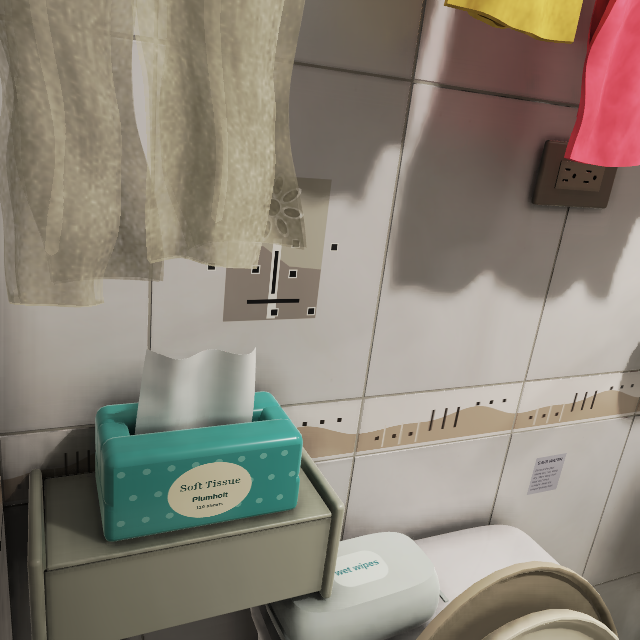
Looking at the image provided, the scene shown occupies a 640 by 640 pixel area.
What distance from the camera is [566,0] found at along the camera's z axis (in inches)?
18.85

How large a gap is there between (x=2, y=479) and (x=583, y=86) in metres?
0.639

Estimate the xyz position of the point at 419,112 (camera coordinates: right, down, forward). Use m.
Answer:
(0.102, -0.212, 0.613)

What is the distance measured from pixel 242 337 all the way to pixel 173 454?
0.519ft

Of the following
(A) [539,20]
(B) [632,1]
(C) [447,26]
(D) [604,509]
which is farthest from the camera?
(D) [604,509]

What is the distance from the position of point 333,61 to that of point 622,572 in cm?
104.7

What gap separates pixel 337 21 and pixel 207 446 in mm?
398

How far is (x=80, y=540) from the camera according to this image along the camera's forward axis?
1.664 feet

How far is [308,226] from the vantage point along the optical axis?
60.7 cm

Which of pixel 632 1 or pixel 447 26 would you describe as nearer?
pixel 632 1

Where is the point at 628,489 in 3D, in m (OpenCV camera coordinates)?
(0.522, 0.287, 1.016)

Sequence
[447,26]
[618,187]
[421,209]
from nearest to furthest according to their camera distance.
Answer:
[447,26]
[421,209]
[618,187]

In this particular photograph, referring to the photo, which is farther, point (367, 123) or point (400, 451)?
point (400, 451)

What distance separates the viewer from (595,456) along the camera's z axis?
3.100 ft

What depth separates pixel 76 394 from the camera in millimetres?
572

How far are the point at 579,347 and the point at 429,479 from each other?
0.918 feet

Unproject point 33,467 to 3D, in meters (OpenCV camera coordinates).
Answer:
(-0.277, 0.142, 0.580)

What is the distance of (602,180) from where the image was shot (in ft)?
2.412

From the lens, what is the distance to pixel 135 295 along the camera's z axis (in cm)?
56.1

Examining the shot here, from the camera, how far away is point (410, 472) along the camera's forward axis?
0.791 metres

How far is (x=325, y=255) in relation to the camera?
0.627 meters

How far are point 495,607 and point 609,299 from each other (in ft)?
1.484

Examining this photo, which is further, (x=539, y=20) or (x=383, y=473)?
(x=383, y=473)
